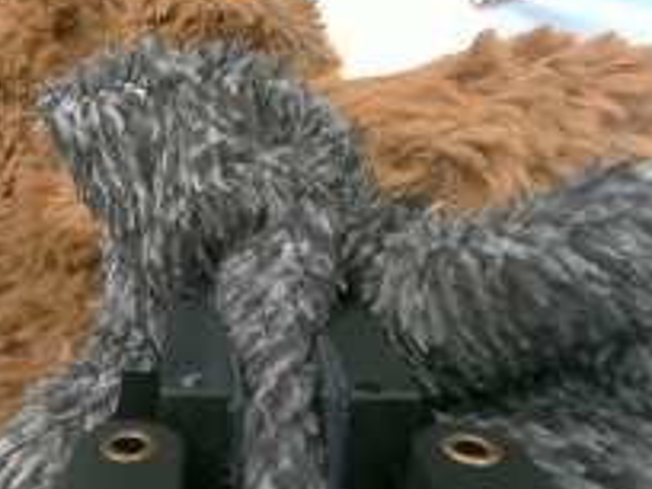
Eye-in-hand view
Input: What's the depth of the surface at x=583, y=202 in this frame? Answer in a sentence.
Output: That's 10.0 cm.
Input: Estimate the real-world distance between the surface at x=423, y=407 and the surface at x=180, y=477. Answer in a sentence.
Output: That's roughly 2.8 cm.
Input: distance camera the surface at x=423, y=407
Tell me briefly.
Output: Depth: 7.7 cm.
Input: Check the photo: how much farther is the surface at x=423, y=196 than the surface at x=123, y=123? Tell me briefly.
Output: Approximately 2.4 cm.
Input: What's the distance to the surface at x=65, y=132 from the camera position? Tell me briefly.
Output: Roughly 10.5 cm.
Input: Distance of the surface at x=180, y=477 from the lens? Tell me briefly.
Output: Roughly 6.2 cm.
